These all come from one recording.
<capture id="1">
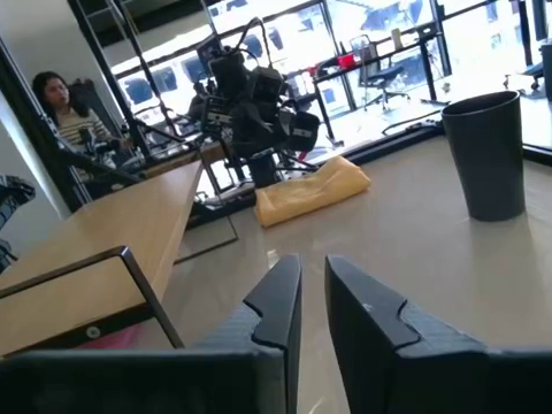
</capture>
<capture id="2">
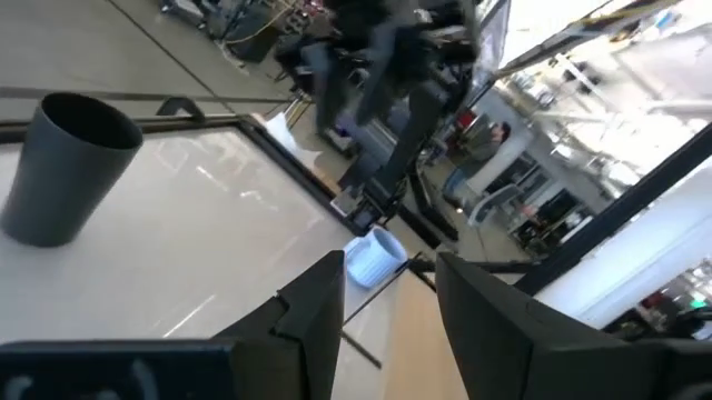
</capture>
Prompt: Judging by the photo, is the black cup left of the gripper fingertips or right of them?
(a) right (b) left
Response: b

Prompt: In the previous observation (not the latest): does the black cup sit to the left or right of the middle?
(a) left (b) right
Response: b

